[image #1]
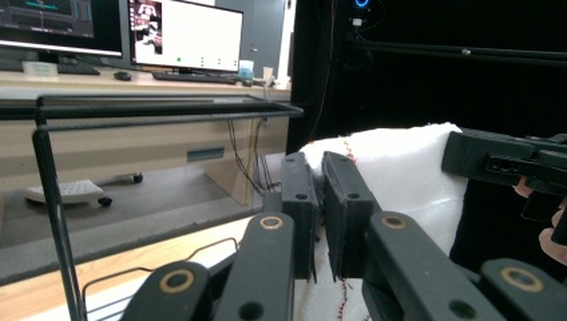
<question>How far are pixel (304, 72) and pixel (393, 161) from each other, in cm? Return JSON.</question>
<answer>{"estimate_cm": 135}</answer>
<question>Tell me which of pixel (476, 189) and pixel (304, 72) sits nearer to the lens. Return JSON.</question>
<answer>{"estimate": "pixel (476, 189)"}</answer>
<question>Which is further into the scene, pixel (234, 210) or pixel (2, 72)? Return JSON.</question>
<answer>{"estimate": "pixel (234, 210)"}</answer>
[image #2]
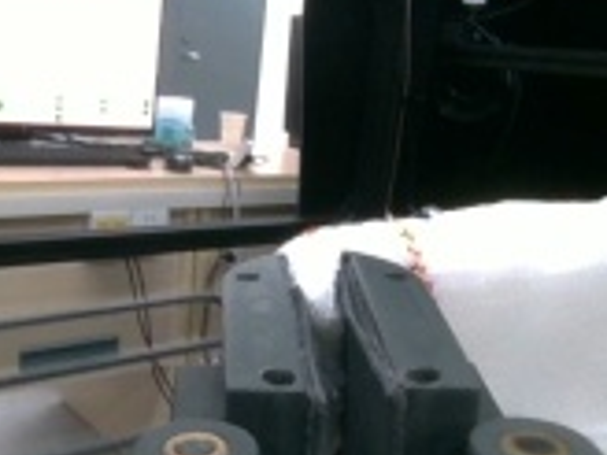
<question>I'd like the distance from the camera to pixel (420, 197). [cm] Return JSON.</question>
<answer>{"estimate_cm": 156}</answer>
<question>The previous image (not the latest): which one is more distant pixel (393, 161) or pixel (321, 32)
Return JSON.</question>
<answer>{"estimate": "pixel (321, 32)"}</answer>
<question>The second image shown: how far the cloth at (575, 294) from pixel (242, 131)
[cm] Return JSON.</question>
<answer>{"estimate_cm": 200}</answer>
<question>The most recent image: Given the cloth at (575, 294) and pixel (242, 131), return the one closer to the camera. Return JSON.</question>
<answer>{"estimate": "cloth at (575, 294)"}</answer>
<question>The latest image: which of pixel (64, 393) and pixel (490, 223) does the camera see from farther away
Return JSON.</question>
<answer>{"estimate": "pixel (64, 393)"}</answer>
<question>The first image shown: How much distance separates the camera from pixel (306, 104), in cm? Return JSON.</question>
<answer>{"estimate_cm": 146}</answer>
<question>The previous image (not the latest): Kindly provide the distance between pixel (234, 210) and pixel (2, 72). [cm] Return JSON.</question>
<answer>{"estimate_cm": 120}</answer>
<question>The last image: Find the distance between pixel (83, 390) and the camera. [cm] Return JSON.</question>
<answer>{"estimate_cm": 205}</answer>
